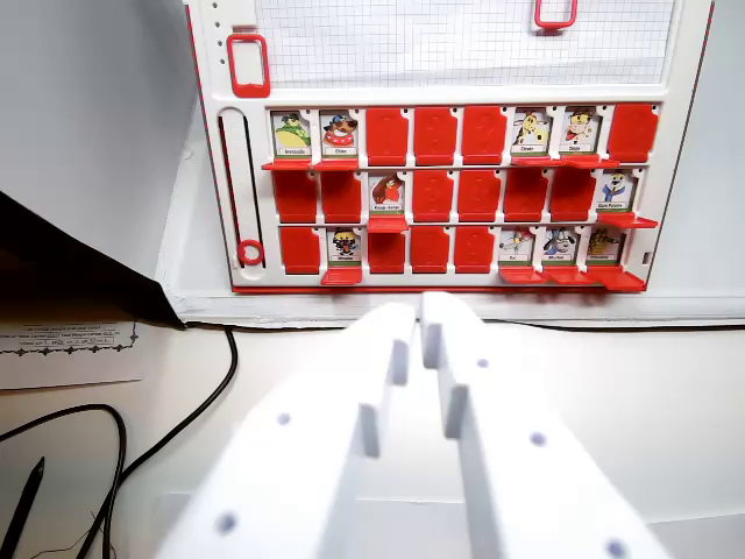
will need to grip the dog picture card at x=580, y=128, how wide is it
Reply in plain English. In reality, the dog picture card at x=580, y=128 is 0.9 inches wide.
